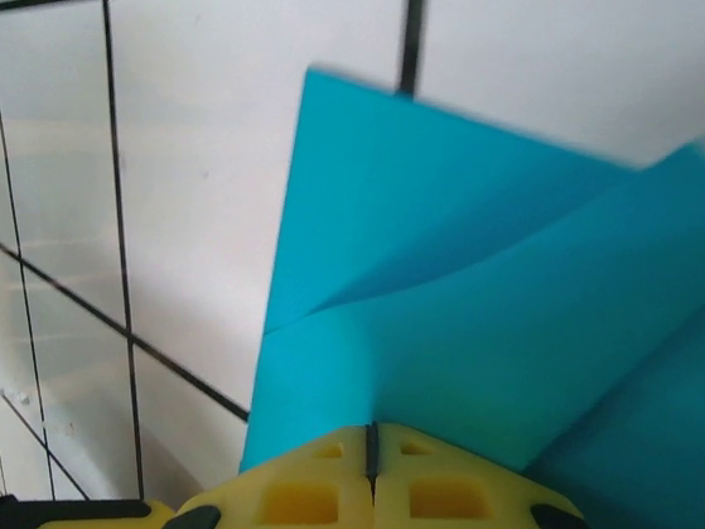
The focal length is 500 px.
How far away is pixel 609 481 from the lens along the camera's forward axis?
2.66 inches

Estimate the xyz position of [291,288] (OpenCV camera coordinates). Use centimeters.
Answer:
(-1.2, 0.5, 10.3)

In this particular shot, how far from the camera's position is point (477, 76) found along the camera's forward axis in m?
0.070

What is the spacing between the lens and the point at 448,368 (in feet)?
0.259

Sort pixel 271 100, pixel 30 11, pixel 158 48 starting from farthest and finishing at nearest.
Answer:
pixel 30 11
pixel 158 48
pixel 271 100

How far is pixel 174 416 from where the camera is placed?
0.496 ft

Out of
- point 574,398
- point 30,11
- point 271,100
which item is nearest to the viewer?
point 574,398

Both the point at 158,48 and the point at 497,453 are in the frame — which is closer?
the point at 497,453

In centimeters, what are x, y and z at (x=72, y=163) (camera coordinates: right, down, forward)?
(-9.3, -3.3, 16.6)

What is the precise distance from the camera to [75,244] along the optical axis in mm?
178

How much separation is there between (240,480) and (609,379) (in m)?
0.052

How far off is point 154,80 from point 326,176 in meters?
0.063

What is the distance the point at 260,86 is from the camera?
9.9 cm

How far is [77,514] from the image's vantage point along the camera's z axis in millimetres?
136

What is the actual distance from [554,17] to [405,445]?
6.5 centimetres

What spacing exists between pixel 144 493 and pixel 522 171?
0.177 metres

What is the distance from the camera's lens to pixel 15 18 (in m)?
0.174

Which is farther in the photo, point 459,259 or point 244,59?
point 244,59

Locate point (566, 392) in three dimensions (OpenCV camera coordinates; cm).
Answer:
(3.0, 1.8, 6.8)

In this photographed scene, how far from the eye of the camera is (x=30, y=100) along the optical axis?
18.0 centimetres

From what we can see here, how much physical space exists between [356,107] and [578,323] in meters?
0.049

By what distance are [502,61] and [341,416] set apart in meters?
0.070

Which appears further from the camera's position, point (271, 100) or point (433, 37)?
point (271, 100)
